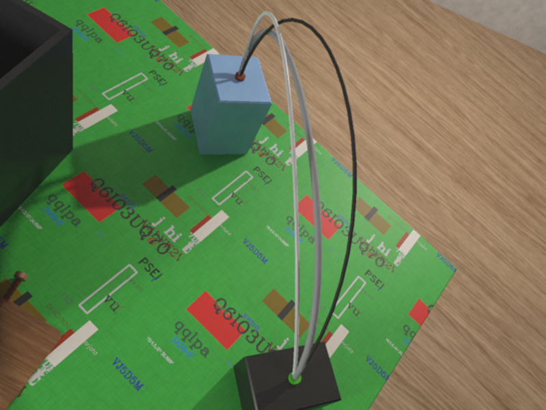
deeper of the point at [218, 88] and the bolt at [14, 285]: the point at [218, 88]
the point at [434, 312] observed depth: 1.87 m
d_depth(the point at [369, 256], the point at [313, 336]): 0.23 m
